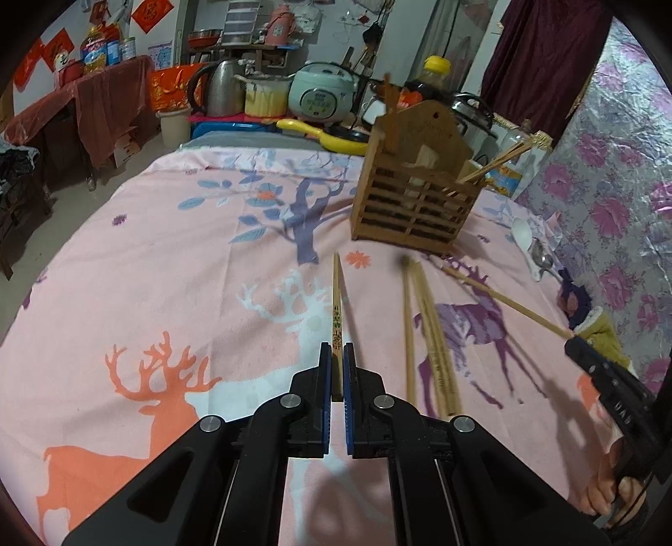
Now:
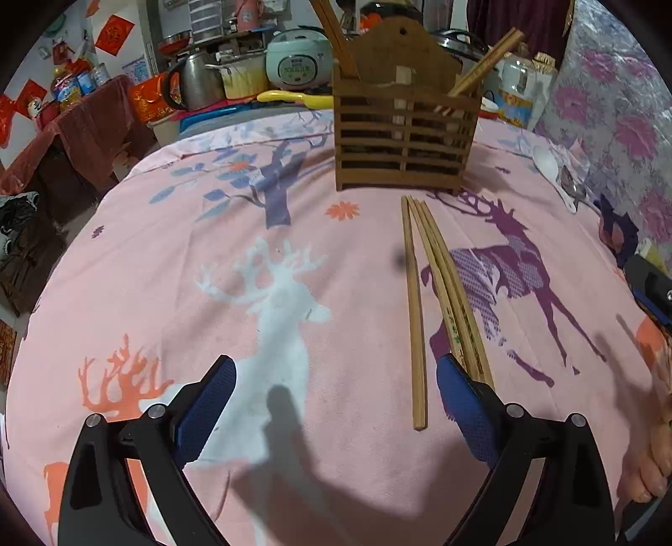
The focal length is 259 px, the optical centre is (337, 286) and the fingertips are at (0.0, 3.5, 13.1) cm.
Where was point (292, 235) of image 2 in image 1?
[319, 273]
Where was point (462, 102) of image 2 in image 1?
[466, 188]
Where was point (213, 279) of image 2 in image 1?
[256, 298]
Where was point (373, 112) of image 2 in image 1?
[397, 184]
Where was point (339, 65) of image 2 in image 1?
[384, 140]
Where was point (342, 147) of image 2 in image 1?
[366, 207]
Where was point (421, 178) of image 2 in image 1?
[420, 242]
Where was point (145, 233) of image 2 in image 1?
[178, 238]
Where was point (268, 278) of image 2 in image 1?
[302, 306]
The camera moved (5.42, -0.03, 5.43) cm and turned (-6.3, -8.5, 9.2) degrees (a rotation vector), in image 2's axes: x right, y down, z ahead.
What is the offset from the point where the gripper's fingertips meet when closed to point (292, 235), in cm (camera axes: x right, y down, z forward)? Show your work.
In image 1: (319, 273)
Lens distortion: small
With the camera's turn undone = (319, 273) rotated by (6.3, 8.5, -9.2) degrees = (353, 244)
Parallax in x = 353 - 292 = 61 px
Pixels from centre = 353 - 337 = 16 px
Depth = (focal length * move right - pixels from centre * move ahead) / parallax = (259 * 5.42 - 16 * 5.43) / 61 = (1403.78 - 86.88) / 61 = 1316.9 / 61 = 21.6 cm
Right of the camera = (x - centre x) * depth / focal length = (292 - 337) * 21.6 / 259 = -3.8 cm
Down from the camera = (y - centre y) * depth / focal length = (235 - 286) * 21.6 / 259 = -4.3 cm
Offset = (right, down, depth) - fingertips = (-3.8, -4.3, 21.6) - (0.0, 3.5, 13.1) = (-3.8, -7.8, 8.5) cm
Between the fingers? no
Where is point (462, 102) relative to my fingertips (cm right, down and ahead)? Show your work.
In image 1: (466, 188)
Lens distortion: too large to triangulate
Depth ≈ 17.9 cm
Right of the camera ≈ 11.9 cm
Down from the camera ≈ -17.5 cm
Offset = (right, down, depth) - fingertips = (11.9, -17.5, 17.9) - (0.0, 3.5, 13.1) = (11.9, -21.0, 4.8) cm
Between the fingers? no
